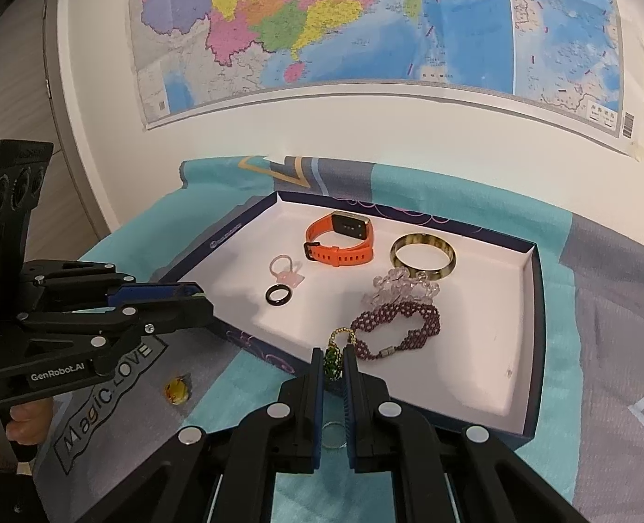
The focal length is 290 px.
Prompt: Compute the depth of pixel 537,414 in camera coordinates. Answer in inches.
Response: 3.9 in

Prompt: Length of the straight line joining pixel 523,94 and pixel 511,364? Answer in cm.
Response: 26.5 cm

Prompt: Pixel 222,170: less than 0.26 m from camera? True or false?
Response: false

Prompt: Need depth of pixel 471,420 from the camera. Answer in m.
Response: 0.132 m

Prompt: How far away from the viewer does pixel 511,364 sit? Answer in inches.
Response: 6.1 in

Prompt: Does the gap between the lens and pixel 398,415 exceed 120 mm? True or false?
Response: false

